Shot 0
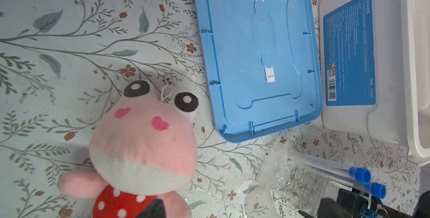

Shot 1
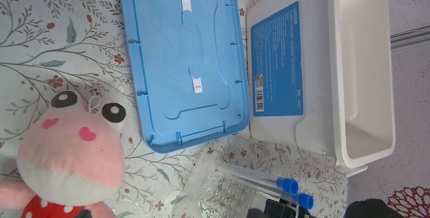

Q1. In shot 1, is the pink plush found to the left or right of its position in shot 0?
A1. left

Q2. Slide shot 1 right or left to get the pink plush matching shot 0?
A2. right

